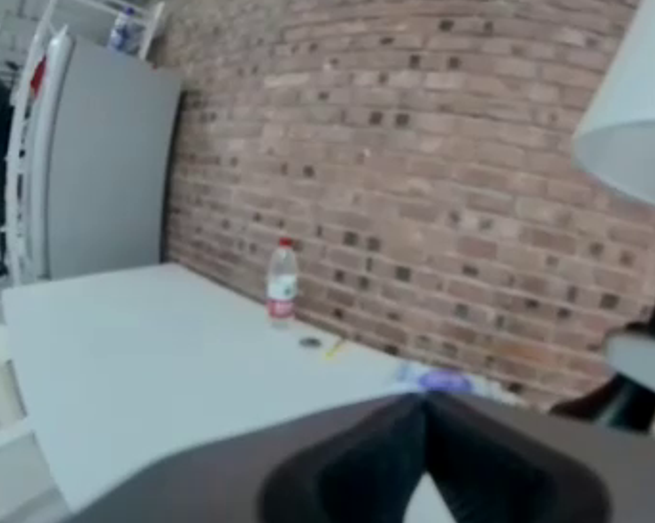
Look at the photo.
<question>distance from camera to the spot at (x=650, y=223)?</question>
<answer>Somewhere near 15.2 in.</answer>
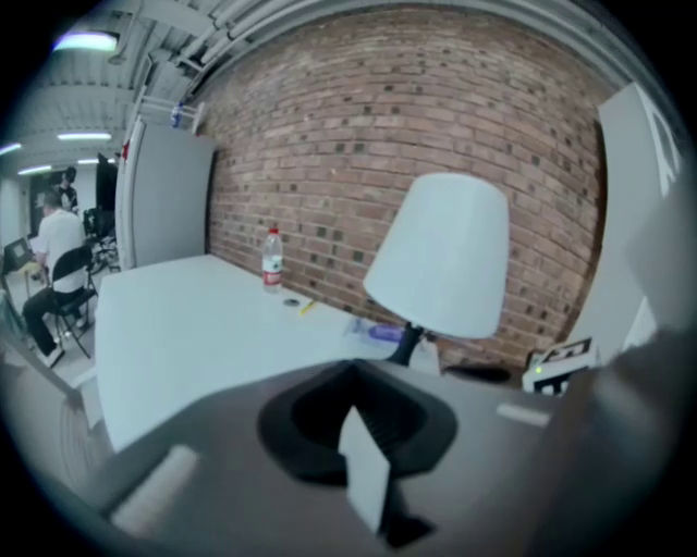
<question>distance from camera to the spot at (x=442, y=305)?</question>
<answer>Somewhere near 5.9 in.</answer>
